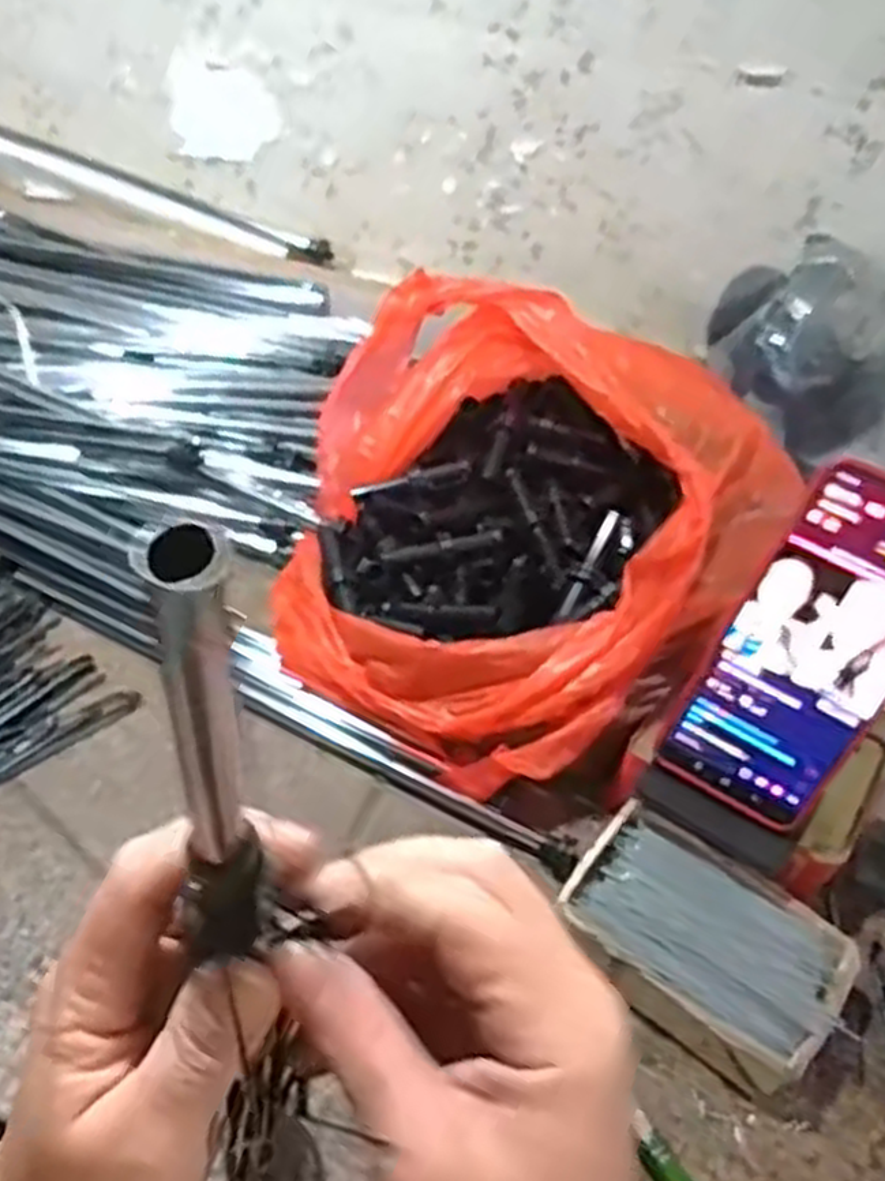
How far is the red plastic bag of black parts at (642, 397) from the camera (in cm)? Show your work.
Edges: (685, 357), (443, 785)
Real span ≈ 27.9 cm
Span in pixels = sqrt((685 - 443)^2 + (785 - 357)^2) = 492 px
Focal length ≈ 1010 px
Distance from the camera = focal length * real span / span in pixels = 1010 * 27.9 / 492 = 57.3 cm
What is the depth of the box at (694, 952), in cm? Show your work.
Edges: (581, 860), (828, 1038)
Real span ≈ 15.0 cm
Span in pixels = sqrt((828 - 581)^2 + (1038 - 860)^2) = 304 px
Distance from the camera = focal length * real span / span in pixels = 1010 * 15.0 / 304 = 49.8 cm
